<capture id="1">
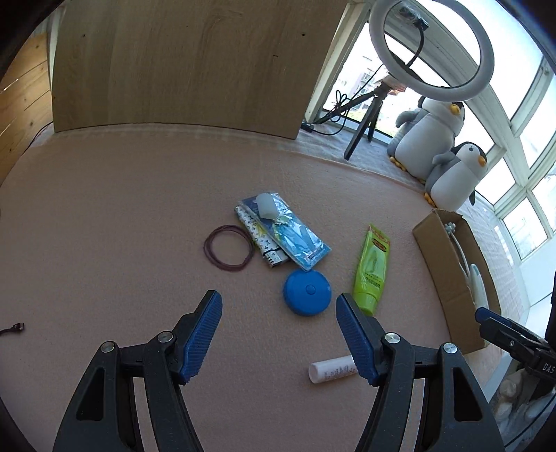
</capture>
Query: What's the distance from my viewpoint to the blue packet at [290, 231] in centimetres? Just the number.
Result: 24.1
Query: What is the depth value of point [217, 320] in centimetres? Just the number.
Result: 10.9
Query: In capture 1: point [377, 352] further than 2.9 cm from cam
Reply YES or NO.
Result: YES.
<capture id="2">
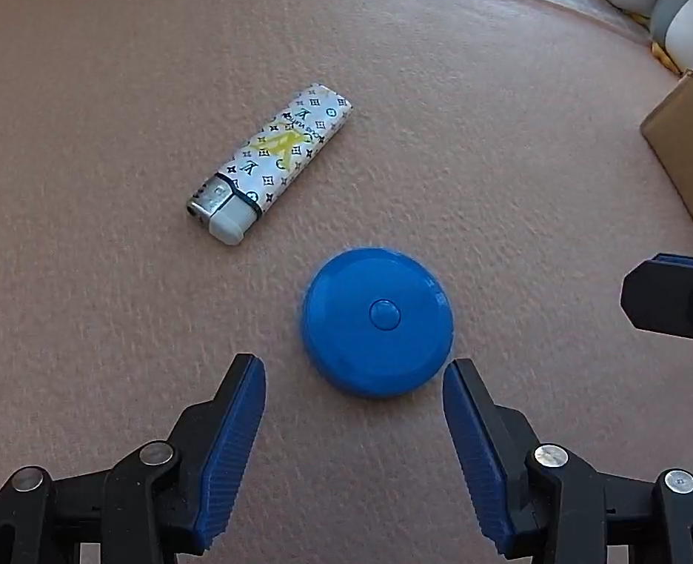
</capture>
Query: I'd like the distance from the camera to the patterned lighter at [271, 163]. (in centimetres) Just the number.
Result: 15.9
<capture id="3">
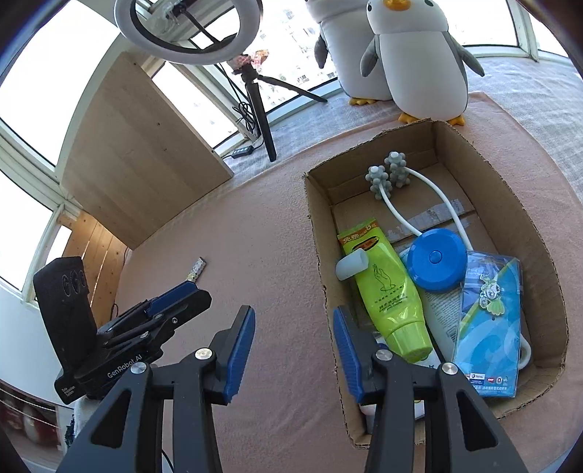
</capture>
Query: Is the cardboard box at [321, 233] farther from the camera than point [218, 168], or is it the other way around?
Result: point [218, 168]
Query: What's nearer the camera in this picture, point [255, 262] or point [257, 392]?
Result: point [257, 392]
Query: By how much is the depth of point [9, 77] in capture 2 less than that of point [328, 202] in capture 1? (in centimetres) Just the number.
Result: 15.4
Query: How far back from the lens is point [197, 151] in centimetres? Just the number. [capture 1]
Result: 29.0
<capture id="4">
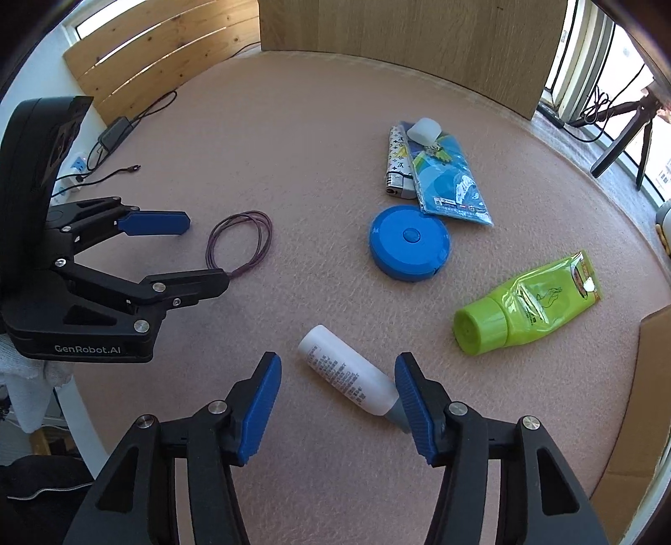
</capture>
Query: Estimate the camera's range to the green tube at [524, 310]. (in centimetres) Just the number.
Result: 11.8
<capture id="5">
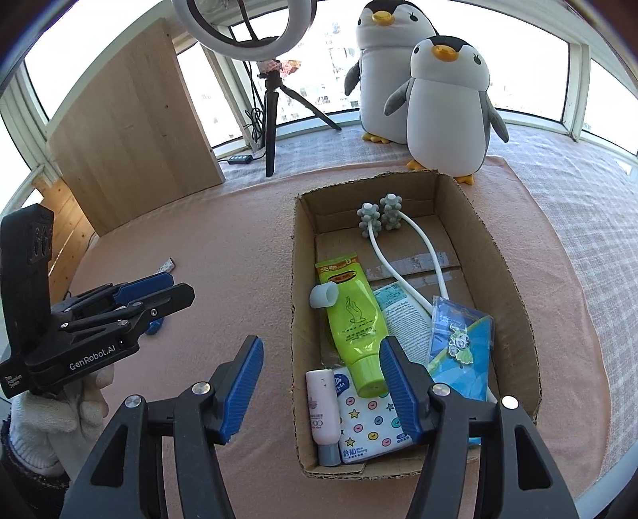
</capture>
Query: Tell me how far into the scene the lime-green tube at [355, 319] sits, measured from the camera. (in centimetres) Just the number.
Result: 19.1
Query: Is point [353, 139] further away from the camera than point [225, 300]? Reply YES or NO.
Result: YES.
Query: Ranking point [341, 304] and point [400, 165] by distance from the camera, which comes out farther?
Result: point [400, 165]
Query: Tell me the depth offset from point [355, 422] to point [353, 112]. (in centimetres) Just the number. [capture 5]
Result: 31.2
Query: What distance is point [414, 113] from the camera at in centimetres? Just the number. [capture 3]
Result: 25.4
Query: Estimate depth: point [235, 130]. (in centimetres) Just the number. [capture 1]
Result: 35.0
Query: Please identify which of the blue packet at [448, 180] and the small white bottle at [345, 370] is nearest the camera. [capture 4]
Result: small white bottle
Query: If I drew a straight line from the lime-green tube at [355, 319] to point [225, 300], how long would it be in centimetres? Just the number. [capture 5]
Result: 17.2
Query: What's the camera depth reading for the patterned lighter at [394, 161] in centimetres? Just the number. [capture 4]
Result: 17.5
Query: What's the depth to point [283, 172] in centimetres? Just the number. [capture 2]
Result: 15.9
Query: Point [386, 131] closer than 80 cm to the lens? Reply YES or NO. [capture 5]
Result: YES.
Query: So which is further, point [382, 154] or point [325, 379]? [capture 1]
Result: point [382, 154]
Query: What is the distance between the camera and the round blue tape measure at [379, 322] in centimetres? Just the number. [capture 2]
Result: 14.1
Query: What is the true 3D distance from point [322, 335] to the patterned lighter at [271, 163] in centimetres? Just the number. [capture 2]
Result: 6.6
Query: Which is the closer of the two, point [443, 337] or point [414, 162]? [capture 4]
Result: point [443, 337]
